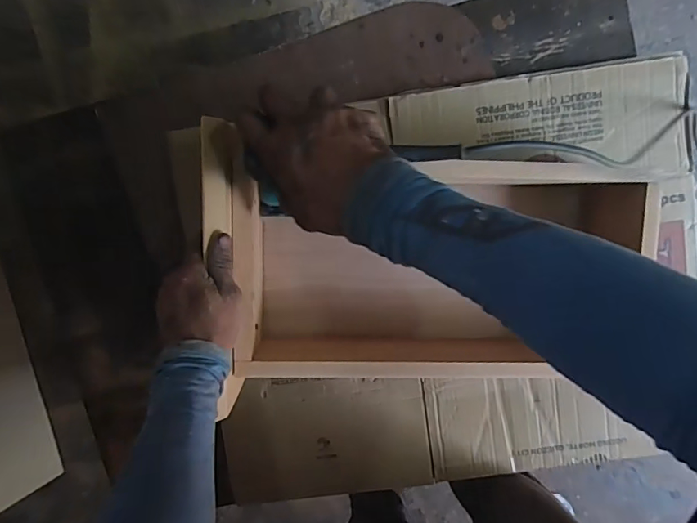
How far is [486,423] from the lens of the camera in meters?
0.703

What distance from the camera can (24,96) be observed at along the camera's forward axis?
1.082m

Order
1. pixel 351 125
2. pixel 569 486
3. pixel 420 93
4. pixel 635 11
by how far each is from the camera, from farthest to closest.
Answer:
pixel 569 486 > pixel 635 11 > pixel 420 93 > pixel 351 125

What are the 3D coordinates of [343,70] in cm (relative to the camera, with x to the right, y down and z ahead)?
(-0.7, -26.9, 65.3)

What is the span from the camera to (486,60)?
65.0 centimetres

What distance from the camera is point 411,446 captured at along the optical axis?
704 millimetres

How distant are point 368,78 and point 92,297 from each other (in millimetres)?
525

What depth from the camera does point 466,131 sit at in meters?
0.650

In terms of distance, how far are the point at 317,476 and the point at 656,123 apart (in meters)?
0.712

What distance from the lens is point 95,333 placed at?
0.726m

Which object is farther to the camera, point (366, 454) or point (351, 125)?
point (366, 454)

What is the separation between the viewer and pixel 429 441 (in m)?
0.703

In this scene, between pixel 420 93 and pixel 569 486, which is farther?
pixel 569 486

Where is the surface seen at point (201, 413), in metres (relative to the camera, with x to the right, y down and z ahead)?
(-0.125, 0.129, 0.394)

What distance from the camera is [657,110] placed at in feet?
2.114

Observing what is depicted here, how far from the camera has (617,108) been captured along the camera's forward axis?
2.117 feet

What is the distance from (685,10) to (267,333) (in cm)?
118.9

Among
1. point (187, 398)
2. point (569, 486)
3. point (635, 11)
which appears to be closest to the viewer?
point (187, 398)

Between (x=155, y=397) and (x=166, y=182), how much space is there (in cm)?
37.7

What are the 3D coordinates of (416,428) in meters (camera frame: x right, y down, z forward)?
(0.103, 0.253, 0.701)

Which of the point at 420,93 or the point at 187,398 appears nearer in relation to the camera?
the point at 187,398

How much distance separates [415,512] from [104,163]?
1.087 m

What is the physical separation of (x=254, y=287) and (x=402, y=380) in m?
0.284
